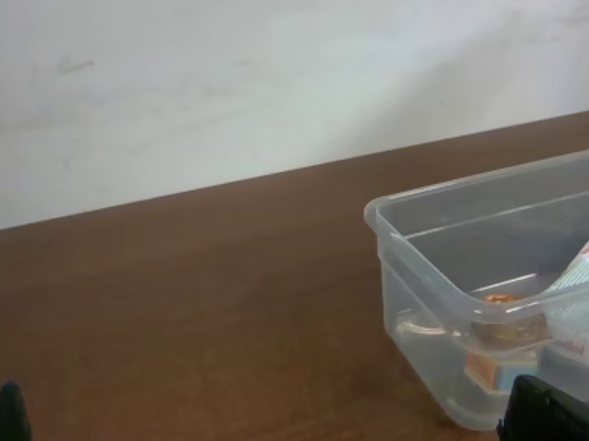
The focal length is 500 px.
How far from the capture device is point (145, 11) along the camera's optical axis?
527 mm

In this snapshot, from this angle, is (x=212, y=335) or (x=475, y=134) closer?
(x=212, y=335)

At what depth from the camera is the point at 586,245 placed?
388mm

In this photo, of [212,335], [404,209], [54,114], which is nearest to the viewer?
[404,209]

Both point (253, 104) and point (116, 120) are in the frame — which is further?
point (253, 104)

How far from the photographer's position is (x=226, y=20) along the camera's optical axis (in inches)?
21.87

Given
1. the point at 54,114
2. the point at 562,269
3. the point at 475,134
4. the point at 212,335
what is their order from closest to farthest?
the point at 212,335 → the point at 562,269 → the point at 54,114 → the point at 475,134

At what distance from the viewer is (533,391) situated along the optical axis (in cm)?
8.8

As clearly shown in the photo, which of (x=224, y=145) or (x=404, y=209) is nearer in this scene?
(x=404, y=209)

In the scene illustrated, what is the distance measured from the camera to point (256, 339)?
1.221 feet

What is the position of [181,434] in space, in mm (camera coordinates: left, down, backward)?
(70, 133, -300)

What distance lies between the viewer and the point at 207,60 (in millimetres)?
567

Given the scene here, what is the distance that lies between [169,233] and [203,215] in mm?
48

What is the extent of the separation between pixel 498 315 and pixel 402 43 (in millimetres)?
481

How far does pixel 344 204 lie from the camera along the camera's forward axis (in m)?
0.55

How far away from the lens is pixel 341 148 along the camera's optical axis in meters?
0.66

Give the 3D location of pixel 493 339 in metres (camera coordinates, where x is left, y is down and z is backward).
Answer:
(-0.096, 0.058, -0.242)

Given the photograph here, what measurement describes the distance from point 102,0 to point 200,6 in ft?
0.34

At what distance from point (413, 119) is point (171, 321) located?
0.44 metres

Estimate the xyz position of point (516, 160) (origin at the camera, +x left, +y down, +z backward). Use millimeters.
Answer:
(-273, -74, -623)

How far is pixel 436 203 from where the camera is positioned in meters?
0.35

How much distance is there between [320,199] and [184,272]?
0.19 meters

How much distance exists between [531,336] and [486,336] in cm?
2.5
